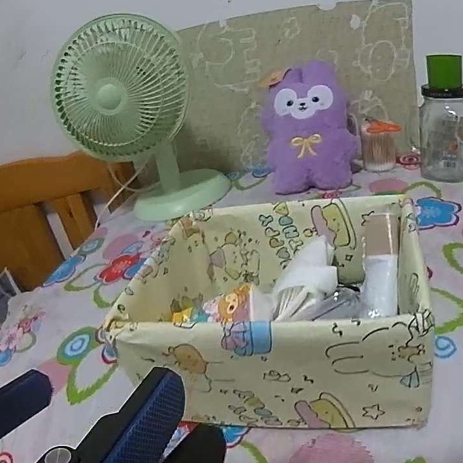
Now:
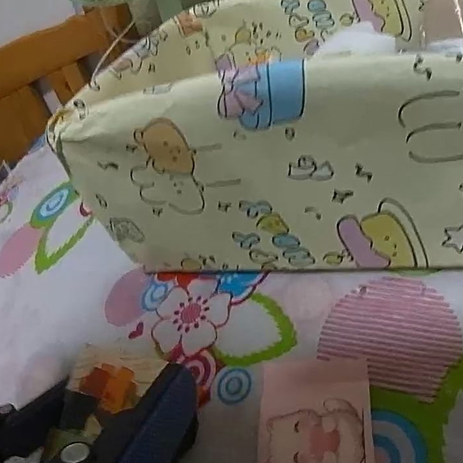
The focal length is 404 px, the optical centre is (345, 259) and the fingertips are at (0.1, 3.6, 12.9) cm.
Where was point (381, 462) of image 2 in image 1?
out of view
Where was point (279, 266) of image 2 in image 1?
[259, 424]
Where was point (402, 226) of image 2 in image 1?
[335, 406]
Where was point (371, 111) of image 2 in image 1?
[310, 350]
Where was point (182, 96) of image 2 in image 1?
[200, 333]
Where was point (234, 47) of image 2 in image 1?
[223, 247]
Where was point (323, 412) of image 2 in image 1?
out of view
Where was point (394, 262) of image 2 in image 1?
[332, 425]
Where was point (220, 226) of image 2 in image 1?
[220, 401]
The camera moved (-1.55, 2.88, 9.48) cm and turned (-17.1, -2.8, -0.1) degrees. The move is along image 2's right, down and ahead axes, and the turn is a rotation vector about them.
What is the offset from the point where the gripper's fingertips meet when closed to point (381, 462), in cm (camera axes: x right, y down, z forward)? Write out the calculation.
In image 1: out of view, so can't triangulate
Depth: about 12.4 cm
Right of the camera: about 1.2 cm
Down from the camera: about 6.9 cm
From the fingertips = (right, down, depth) - fingertips = (1.2, 6.9, 12.4) - (0.1, 3.6, 12.9) = (1.1, 3.3, -0.5) cm
Between the fingers? no
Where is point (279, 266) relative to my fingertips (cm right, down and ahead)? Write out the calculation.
In image 1: (259, 424)
Lens distortion: too large to triangulate
Depth: about 17.3 cm
Right of the camera = (x - centre x) * depth / focal length = (279 - 345) * 17.3 / 404 = -2.8 cm
Down from the camera = (y - centre y) * depth / focal length = (266 - 259) * 17.3 / 404 = 0.3 cm
From the fingertips = (right, down, depth) - fingertips = (-2.8, 0.3, 17.3) - (0.1, 3.6, 12.9) = (-2.9, -3.3, 4.4) cm
Between the fingers? no
